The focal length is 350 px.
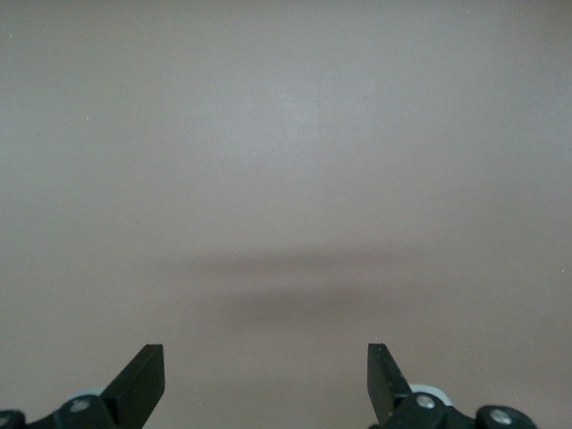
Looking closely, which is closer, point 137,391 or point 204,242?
point 137,391

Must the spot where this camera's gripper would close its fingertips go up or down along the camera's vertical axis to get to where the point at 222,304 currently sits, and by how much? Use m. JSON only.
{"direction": "down", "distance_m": 0.088}

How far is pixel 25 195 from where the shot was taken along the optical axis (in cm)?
58.4

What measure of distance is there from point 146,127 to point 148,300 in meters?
0.30

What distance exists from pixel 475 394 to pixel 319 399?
283 mm

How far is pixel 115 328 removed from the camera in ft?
2.01

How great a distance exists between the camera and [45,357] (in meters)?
0.62

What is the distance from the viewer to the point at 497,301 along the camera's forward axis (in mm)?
602

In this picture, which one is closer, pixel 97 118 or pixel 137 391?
pixel 137 391

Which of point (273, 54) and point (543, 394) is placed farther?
point (543, 394)

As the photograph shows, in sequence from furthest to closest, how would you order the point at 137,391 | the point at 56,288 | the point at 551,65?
the point at 56,288 > the point at 551,65 > the point at 137,391

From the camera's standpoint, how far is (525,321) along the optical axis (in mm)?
606

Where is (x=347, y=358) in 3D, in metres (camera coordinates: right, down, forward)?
(0.104, 0.251, 0.617)

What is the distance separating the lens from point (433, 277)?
1.959 ft

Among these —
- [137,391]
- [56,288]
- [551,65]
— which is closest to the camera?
[137,391]

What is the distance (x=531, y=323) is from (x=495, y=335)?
6.6 centimetres

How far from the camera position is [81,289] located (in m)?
0.60

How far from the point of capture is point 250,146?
0.57 meters

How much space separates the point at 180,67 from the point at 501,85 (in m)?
0.52

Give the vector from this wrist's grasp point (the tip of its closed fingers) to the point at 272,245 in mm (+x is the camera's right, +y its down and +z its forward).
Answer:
(-18, -16, 428)

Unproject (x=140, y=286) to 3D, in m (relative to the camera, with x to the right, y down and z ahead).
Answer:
(-0.259, 0.119, 0.603)

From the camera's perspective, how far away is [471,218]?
1.914 feet

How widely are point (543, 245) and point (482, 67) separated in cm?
31.7

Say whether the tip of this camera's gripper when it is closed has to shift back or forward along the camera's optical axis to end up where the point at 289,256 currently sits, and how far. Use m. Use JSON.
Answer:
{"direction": "forward", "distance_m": 0.430}

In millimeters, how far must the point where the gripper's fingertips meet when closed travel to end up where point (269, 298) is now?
448

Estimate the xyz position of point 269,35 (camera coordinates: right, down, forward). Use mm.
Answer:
(-31, -291, 547)

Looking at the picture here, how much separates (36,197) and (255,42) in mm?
451
